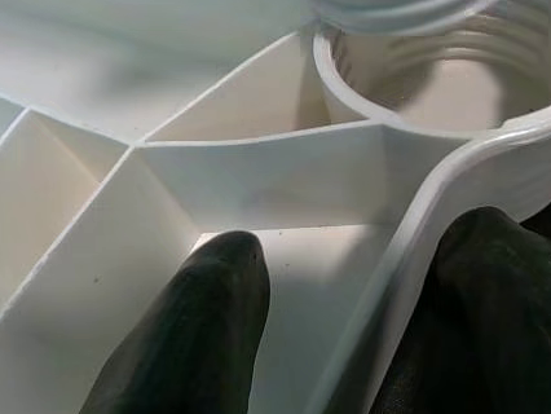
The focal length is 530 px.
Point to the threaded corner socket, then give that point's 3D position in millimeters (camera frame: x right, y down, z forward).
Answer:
(494, 104), at (55, -26, 129)

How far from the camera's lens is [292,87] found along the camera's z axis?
0.442ft

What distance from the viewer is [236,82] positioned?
132 mm

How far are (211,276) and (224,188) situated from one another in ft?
0.17

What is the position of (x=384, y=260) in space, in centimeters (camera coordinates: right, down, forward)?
(1.7, 0.8, 8.1)

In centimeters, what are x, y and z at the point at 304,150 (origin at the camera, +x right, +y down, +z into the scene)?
(0.6, -1.2, 10.9)

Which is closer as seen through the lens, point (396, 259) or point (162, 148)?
point (396, 259)

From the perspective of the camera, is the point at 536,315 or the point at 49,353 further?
the point at 49,353

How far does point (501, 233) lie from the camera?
0.274 feet

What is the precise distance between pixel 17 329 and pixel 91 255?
20 millimetres

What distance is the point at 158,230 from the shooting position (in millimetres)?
135

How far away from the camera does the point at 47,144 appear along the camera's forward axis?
0.15 meters

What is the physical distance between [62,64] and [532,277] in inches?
7.11

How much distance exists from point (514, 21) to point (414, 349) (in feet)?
0.26

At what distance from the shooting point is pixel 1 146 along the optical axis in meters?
0.14

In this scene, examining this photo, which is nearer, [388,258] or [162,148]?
[388,258]

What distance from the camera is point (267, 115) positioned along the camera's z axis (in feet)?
0.45

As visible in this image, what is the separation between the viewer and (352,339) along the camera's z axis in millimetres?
80
